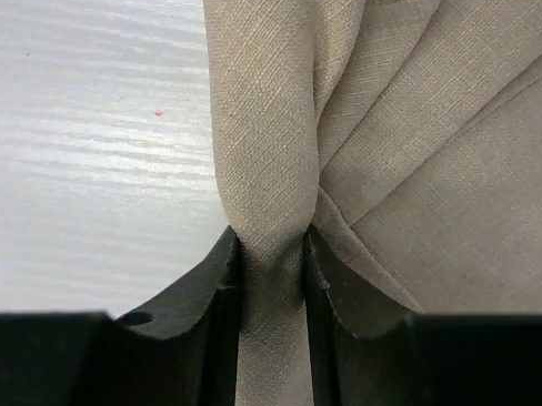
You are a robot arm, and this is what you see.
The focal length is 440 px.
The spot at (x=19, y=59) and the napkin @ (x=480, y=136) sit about 15.8 centimeters from each other.
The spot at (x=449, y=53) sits 13.6 centimeters from the camera.
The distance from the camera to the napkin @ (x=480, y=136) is 14.4 centimeters.
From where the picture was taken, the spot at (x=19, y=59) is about 14.5 centimeters away.
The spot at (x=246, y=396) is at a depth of 15.8 centimeters.
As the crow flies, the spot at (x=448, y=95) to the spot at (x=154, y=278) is 12.1 centimeters.
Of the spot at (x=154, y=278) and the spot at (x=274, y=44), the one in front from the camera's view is the spot at (x=274, y=44).
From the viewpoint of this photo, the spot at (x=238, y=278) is 12.6 centimeters away.
